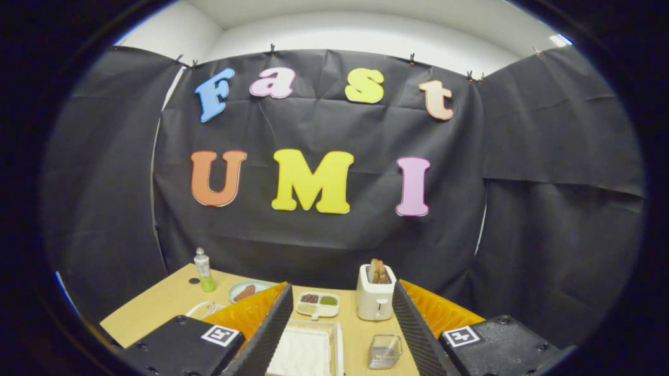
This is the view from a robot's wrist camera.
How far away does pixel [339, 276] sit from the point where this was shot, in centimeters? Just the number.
86.4
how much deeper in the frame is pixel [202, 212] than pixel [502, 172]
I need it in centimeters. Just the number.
12.9
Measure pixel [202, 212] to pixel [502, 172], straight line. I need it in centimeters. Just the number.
145.9
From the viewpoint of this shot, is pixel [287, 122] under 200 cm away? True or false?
True
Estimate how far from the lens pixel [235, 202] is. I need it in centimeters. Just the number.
86.3
